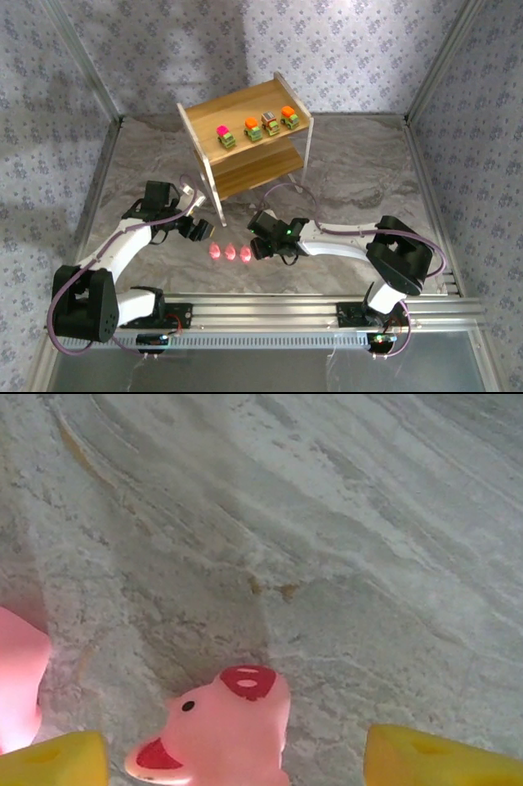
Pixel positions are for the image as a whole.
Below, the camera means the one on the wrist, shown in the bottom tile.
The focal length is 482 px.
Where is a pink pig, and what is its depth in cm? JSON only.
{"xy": [219, 760], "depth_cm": 9.4}
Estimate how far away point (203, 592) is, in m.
0.118
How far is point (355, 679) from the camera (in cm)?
11.4
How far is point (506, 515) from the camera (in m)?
0.108
